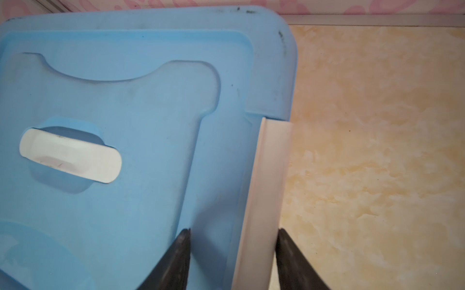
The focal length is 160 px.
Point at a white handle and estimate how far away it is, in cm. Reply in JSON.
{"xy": [89, 160], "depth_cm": 12.8}
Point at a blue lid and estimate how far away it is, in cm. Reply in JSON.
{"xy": [163, 85], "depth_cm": 12.1}
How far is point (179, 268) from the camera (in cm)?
7.5
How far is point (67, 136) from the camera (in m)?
0.14
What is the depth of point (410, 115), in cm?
22.7
